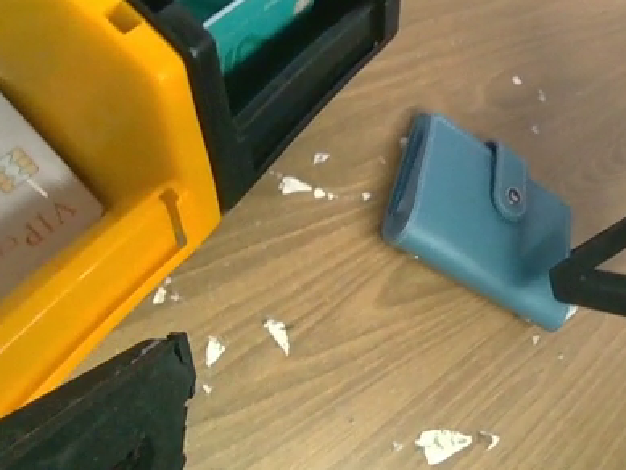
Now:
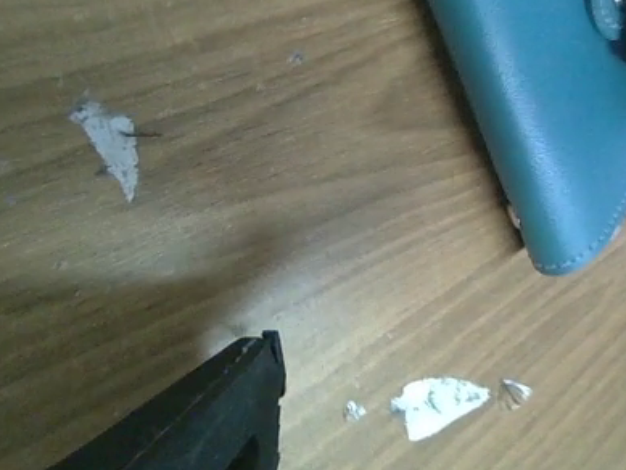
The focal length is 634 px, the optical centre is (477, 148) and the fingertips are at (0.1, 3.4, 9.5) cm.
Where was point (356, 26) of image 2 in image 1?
[362, 263]
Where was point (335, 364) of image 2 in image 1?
[383, 421]
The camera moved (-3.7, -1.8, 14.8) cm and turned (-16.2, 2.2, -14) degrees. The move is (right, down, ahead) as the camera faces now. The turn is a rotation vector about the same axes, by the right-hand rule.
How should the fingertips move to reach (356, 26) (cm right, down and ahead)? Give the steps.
Match in image 1: (362, 263)
Lens distortion: small, but the parallax is too slight for a reliable depth
Depth ≈ 11.8 cm
Right of the camera = (x - centre x) · depth / focal length = (356 - 477) · 11.8 / 634 = -2.3 cm
Down from the camera = (y - centre y) · depth / focal length = (26 - 148) · 11.8 / 634 = -2.3 cm
From the fingertips = (right, down, depth) - fingertips = (-2.3, -2.3, 11.8) - (0.1, 3.4, 9.5) = (-2.4, -5.7, 2.3) cm
Would closing now pinch that exact spot? no
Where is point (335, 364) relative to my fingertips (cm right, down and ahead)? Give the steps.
Match in image 1: (383, 421)
Lens distortion: small
With the camera's turn undone = (383, 421) rotated by (16.2, -2.2, 14) degrees = (327, 199)
Shift in y = 199 - 364 = -165 px
Pixels from centre = 199 - 148 = 51 px
Depth = (focal length · move down - pixels from centre · move ahead) / shift = (634 · (-1.8) - 51 · 14.8) / (-165) = (-1141.2 - 754.8) / (-165) = -1896 / (-165) = 11.5 cm
Right of the camera = (x - centre x) · depth / focal length = (335 - 477) · 11.5 / 634 = -2.6 cm
Down from the camera = (y - centre y) · depth / focal length = (364 - 148) · 11.5 / 634 = 3.9 cm
From the fingertips = (right, down, depth) - fingertips = (-2.6, 3.9, 11.5) - (0.1, 3.4, 9.5) = (-2.7, 0.5, 2.0) cm
Would closing now pinch that exact spot? no
